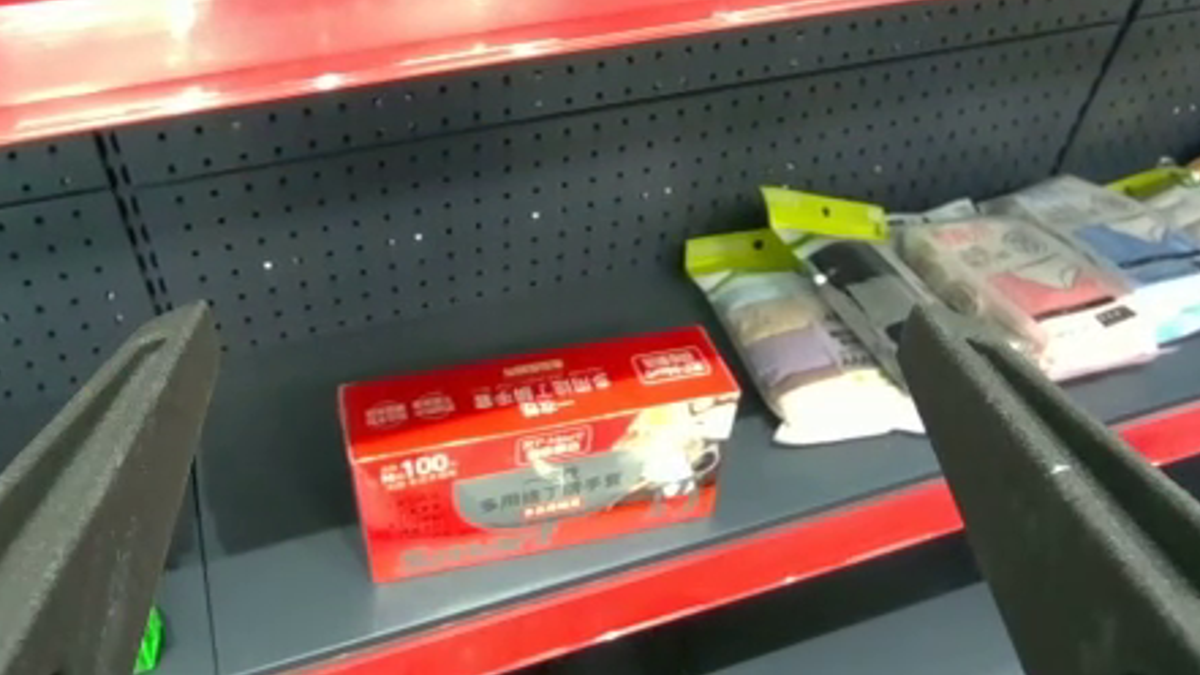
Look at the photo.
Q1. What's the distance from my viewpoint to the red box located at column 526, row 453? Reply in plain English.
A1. The distance between the lens and the red box located at column 526, row 453 is 52.7 centimeters.

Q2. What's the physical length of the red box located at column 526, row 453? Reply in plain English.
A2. The physical length of the red box located at column 526, row 453 comes to roughly 23.1 centimeters.

